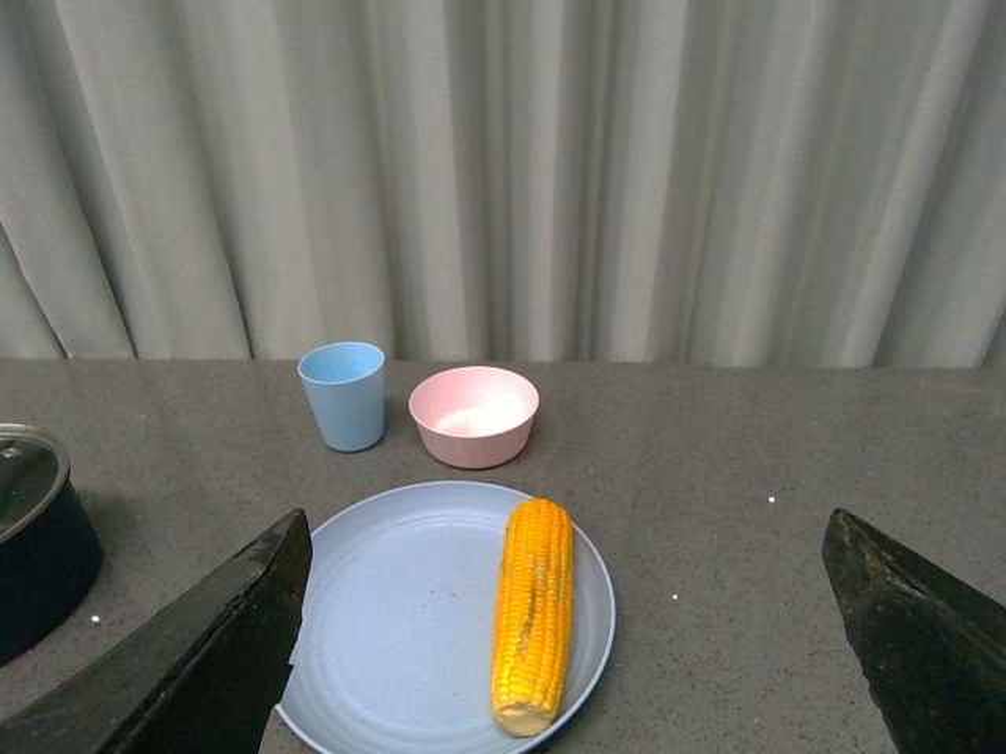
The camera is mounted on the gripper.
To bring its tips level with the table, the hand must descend 28.0 centimetres.
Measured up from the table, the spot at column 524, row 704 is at 3.5 centimetres.
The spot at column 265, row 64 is 32.5 centimetres above the table.
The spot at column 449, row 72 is 31.6 centimetres above the table.
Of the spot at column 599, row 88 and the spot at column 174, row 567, the spot at column 174, row 567 is lower.
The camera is 34.9 centimetres above the table.
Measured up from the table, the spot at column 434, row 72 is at 31.6 centimetres.
